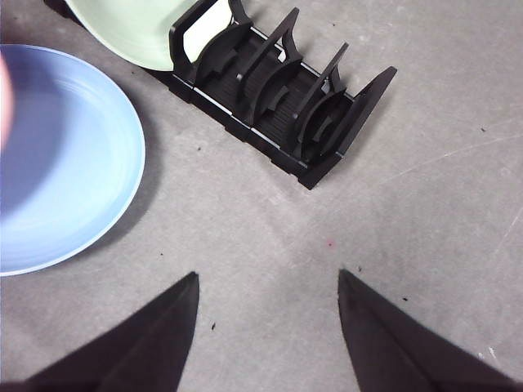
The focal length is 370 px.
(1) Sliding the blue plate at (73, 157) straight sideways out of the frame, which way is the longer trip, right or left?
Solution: right
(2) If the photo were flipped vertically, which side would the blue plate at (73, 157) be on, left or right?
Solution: left
